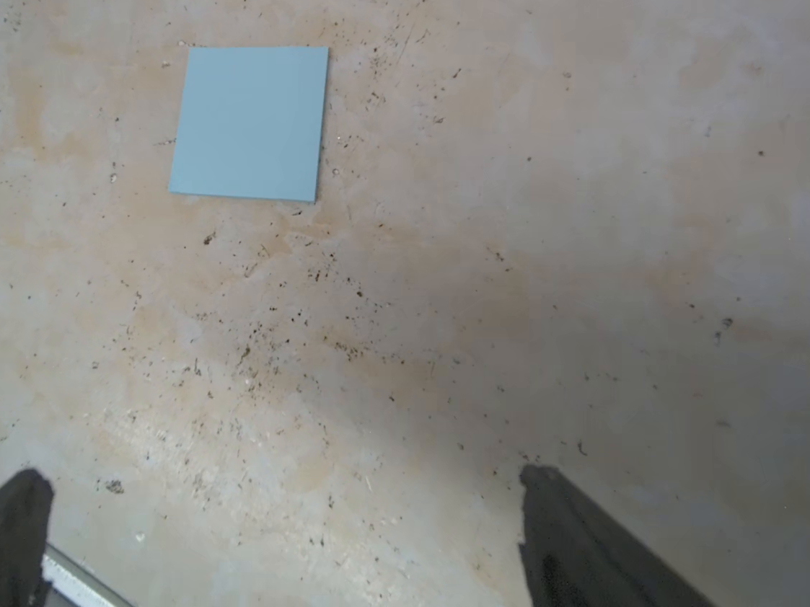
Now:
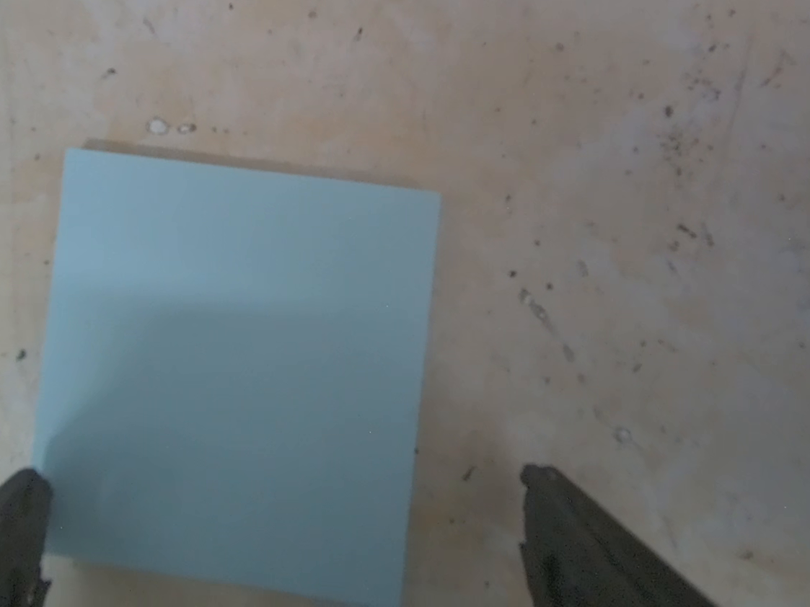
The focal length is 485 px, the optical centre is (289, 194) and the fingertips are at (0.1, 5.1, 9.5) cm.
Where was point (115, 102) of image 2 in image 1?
[168, 34]
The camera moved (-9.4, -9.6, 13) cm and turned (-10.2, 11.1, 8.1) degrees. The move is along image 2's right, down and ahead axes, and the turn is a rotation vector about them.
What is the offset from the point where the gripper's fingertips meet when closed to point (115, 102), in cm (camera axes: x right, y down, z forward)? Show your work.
Same point in image 1: (168, 34)
Lens distortion: small, but non-square pixels can throw off triangulation
Depth by eye ≈ 10.3 cm
Right of the camera ≈ -3.7 cm
Down from the camera ≈ -1.8 cm
Offset = (right, down, depth) - fingertips = (-3.7, -1.8, 10.3) - (0.1, 5.1, 9.5) = (-3.8, -6.9, 0.8) cm
Between the fingers? no
